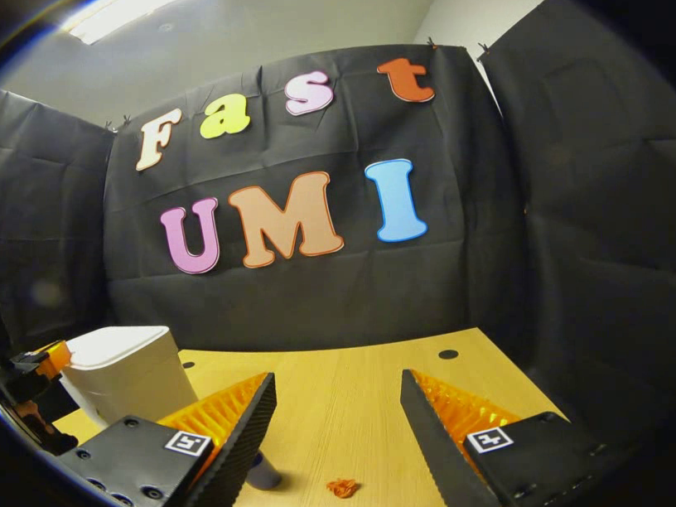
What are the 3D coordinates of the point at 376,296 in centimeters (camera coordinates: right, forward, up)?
(12.2, 83.9, -15.2)

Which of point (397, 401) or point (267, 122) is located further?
point (267, 122)

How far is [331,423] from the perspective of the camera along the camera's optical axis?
42.6 cm

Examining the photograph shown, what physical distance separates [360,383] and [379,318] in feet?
0.970

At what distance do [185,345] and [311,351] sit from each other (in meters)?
0.545

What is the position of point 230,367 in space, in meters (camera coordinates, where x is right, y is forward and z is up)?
(-0.335, 0.731, -0.396)

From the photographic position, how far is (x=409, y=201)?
2.737ft

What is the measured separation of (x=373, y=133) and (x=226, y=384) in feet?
3.276

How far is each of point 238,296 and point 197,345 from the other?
308 millimetres

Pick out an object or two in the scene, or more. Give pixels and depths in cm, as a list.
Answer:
- bin (126, 372): 23.1 cm

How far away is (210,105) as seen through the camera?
95.7 cm

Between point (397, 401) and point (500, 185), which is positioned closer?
point (397, 401)

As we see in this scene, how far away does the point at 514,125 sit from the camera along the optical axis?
738mm

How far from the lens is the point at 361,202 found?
85.4 cm

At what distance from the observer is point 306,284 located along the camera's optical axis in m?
0.868

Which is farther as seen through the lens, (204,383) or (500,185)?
(500,185)

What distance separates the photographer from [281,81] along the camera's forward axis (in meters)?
0.921

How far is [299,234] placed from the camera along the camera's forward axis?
2.873ft
